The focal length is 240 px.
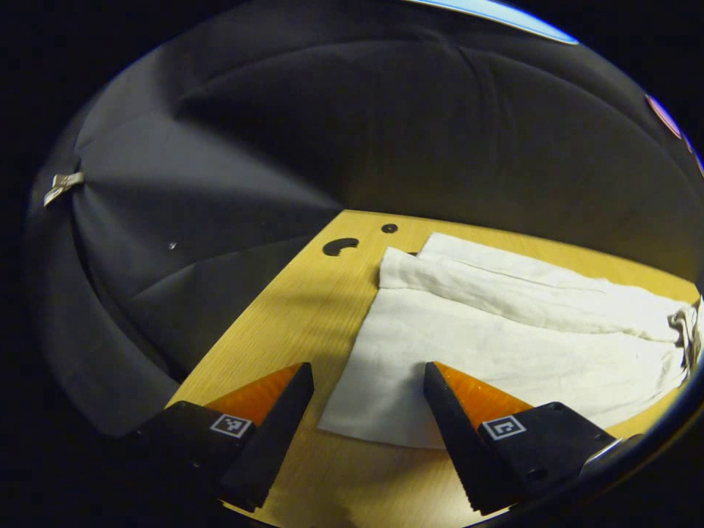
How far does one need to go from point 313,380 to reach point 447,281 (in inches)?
5.67

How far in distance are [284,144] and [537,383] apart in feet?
1.291

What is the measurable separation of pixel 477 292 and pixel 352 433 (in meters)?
0.161

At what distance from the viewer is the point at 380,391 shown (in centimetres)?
12.7

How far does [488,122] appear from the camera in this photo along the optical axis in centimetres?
17.0

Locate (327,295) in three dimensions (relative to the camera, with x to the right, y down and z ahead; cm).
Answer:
(-2.3, 3.3, 21.8)

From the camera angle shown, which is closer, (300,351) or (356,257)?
(300,351)

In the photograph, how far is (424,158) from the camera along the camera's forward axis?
241 mm

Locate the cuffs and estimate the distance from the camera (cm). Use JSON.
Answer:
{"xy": [372, 396], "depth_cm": 12.4}

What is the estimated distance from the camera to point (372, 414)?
0.112 m

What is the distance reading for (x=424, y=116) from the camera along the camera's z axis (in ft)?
0.637

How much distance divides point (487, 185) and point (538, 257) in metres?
0.124

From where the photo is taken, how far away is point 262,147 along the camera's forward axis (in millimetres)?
278

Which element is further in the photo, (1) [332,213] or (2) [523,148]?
(1) [332,213]

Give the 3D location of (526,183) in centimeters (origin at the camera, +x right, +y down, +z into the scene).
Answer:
(20.8, -11.3, 20.9)

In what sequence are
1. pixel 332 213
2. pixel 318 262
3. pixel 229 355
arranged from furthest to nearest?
1. pixel 332 213
2. pixel 318 262
3. pixel 229 355

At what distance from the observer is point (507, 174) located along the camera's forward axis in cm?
21.2

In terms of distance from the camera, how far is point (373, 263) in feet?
0.829
